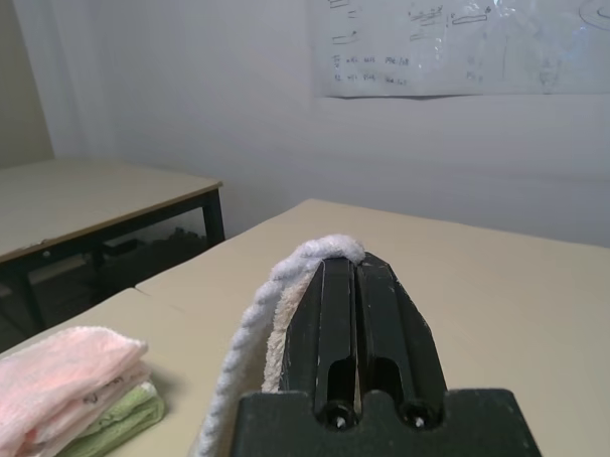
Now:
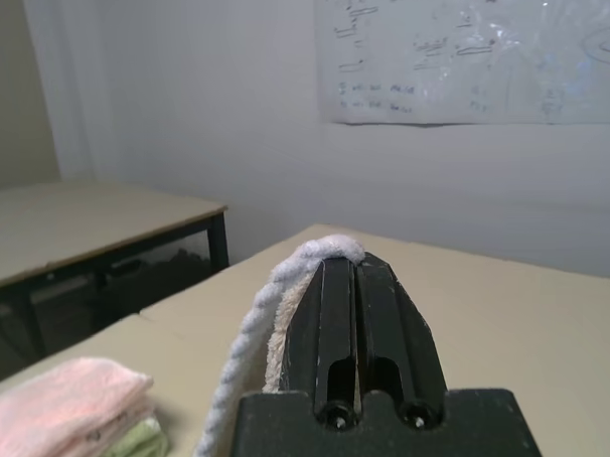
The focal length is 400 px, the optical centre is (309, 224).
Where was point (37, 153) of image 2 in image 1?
[29, 132]
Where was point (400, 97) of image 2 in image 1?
[394, 69]
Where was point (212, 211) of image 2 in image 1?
[207, 188]
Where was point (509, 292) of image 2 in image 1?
[501, 261]
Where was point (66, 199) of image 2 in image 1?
[60, 178]
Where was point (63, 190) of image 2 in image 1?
[57, 169]
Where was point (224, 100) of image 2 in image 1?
[217, 75]
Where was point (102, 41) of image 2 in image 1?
[90, 16]
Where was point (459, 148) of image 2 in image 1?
[454, 120]
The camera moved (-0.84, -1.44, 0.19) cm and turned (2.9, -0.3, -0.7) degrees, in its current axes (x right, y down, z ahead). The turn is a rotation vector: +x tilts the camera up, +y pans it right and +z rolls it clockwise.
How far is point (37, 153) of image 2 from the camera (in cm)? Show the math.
Match in image 1: (29, 132)
Lens distortion: small
Corrected for the turn = (29, 132) rotated by (-2.9, 0.3, 0.7) degrees = (36, 150)
Parallax in y = 150 - 153 = -3 px, too small to triangulate
Depth: about 208.9 cm
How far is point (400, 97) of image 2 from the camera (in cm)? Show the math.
Match in image 1: (394, 69)
Lens distortion: small
Corrected for the turn = (394, 69) rotated by (-2.9, 0.3, 0.7) degrees = (396, 93)
Parallax in x = 396 - 400 = -4 px, too small to triangulate
Depth: about 123.9 cm
